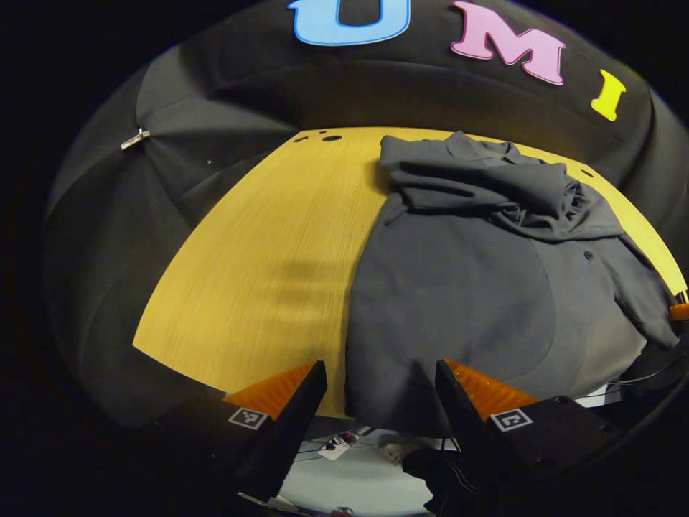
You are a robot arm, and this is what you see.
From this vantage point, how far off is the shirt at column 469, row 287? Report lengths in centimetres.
Roughly 18.1 centimetres.
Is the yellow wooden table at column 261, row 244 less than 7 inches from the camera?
Nope.
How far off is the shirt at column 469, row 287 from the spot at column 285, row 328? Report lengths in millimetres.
Roughly 163 millimetres in a straight line.
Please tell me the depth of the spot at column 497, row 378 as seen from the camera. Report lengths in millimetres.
It's about 118 millimetres away.
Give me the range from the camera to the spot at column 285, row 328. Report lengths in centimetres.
Maybe 17.5 centimetres.
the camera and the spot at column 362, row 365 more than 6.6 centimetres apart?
Yep.
